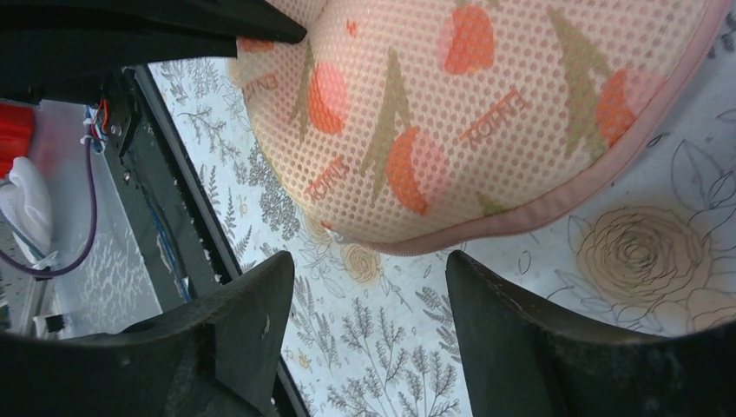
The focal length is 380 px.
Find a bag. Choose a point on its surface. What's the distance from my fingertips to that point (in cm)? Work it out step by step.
Where the fingertips would meet: pixel (369, 259), depth ≈ 14.9 cm
Bag: pixel (450, 115), depth ≈ 12.1 cm
Forward = object depth - fingertip depth = 12.1 - 14.9 = -2.8 cm
Right of the fingertips ≈ 2.6 cm
Down from the fingertips ≈ -5.0 cm
Distance = √(forward² + right² + down²) = √((-2.8)² + 2.6² + (-5.0)²) = 6.3 cm
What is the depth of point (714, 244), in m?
0.13
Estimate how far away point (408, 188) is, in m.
0.13
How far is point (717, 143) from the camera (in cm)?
12.9
